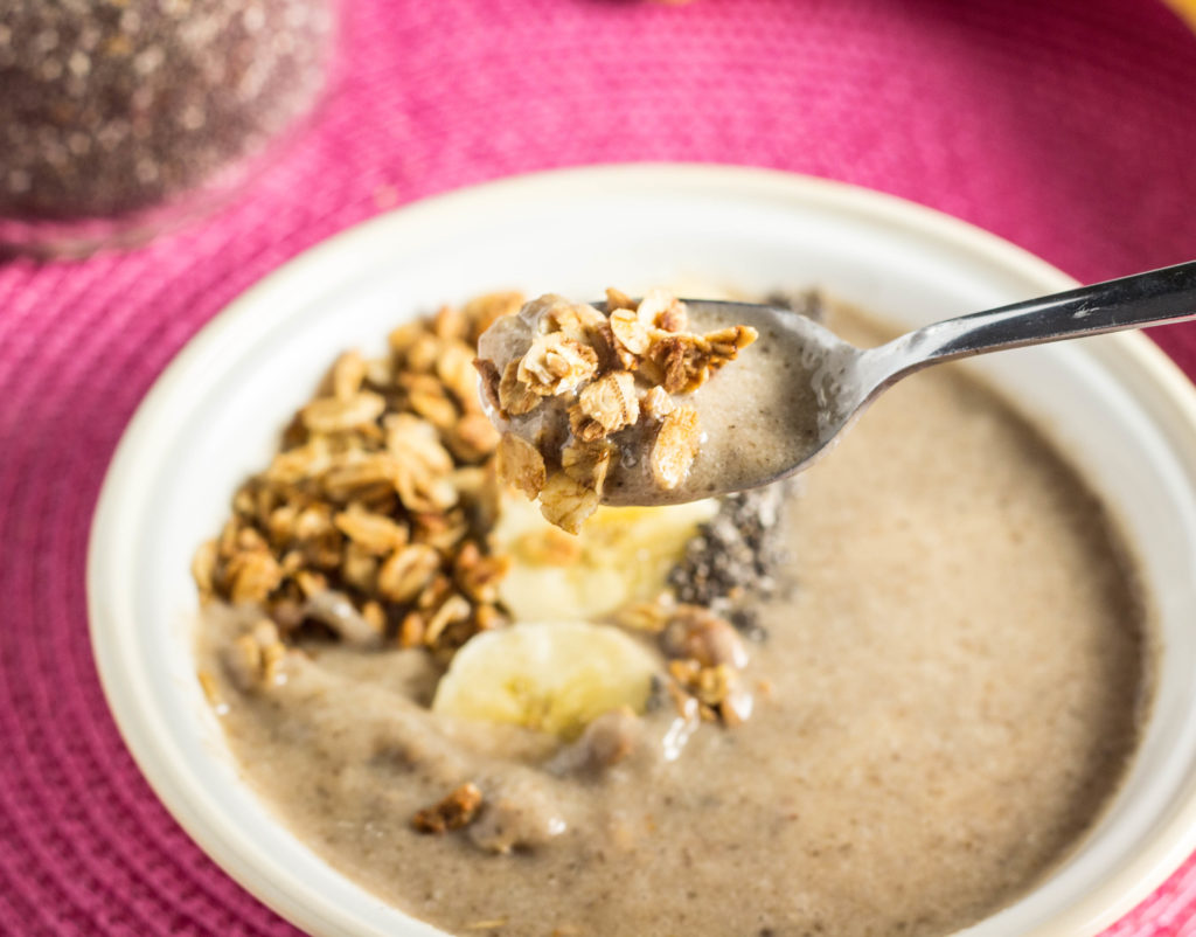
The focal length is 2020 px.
Would you say the banana slice at (547,677) sits under 24 inches away from the camera?
Answer: yes
From the camera, how far is the spot at pixel (214,785)? In inches, please. Reply in plain English.
Answer: The z-distance from the camera to the spot at pixel (214,785) is 9.7 inches.
distance from camera to the spot at pixel (648,736)? In inches, please. Reply in plain English.
Answer: Seen from the camera, the spot at pixel (648,736) lies at a depth of 10.4 inches.
Could you estimate how far the spot at pixel (1161,647) is from the camera? In inches, please. Reply in plain English.
Answer: The spot at pixel (1161,647) has a depth from the camera of 10.7 inches.
Distance of the banana slice at (547,677) relative to the spot at pixel (214,785)? In inches, please. Reply in plain English.
Answer: The Euclidean distance from the spot at pixel (214,785) to the banana slice at (547,677) measures 1.9 inches.
How far into the scene is the spot at pixel (913,672), counting from the camera? In inches, please. Reply in plain English.
Answer: As far as I can tell, the spot at pixel (913,672) is 10.7 inches from the camera.
